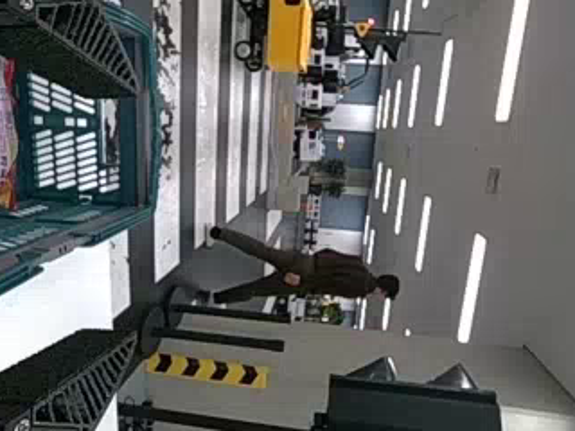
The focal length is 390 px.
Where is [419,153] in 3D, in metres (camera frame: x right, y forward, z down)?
(2.454, 7.248, -1.155)

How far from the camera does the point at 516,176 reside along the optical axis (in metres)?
3.381

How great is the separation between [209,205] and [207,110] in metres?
0.850

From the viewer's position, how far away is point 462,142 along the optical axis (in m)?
4.881

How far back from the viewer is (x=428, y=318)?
5.643 meters

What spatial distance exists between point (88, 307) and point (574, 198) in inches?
116.48

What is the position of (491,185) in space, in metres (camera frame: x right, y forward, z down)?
(2.021, 3.855, -0.294)

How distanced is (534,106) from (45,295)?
144.94 inches

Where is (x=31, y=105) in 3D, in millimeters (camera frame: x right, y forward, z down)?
(-284, 427, -123)

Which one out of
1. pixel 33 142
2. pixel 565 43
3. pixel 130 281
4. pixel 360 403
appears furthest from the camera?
pixel 565 43

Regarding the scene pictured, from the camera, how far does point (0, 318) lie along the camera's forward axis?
42.9cm

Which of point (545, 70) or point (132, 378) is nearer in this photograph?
point (132, 378)

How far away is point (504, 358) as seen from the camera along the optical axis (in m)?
2.797

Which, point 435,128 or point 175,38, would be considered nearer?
point 175,38

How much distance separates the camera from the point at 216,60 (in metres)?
3.381

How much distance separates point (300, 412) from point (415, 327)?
14.221 feet

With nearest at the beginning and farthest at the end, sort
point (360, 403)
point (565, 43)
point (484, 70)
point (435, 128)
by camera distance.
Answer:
point (360, 403), point (565, 43), point (484, 70), point (435, 128)

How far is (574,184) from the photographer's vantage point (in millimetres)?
2572

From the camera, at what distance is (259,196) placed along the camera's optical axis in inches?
230.57

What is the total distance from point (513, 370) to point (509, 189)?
1.614m

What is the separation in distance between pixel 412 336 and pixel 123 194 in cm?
300.9

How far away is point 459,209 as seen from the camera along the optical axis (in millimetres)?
4809
